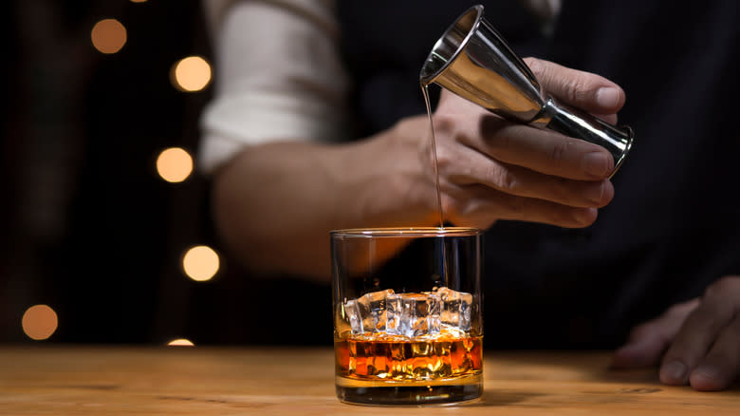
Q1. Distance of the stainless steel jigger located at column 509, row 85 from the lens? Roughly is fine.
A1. 60 centimetres

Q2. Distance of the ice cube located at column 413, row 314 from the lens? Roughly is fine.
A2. 60 centimetres

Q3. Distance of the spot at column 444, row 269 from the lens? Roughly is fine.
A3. 60 centimetres

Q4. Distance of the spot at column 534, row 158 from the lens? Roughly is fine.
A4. 63 centimetres

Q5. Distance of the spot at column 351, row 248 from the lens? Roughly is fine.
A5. 61 centimetres

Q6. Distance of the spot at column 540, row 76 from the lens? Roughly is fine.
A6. 62 centimetres

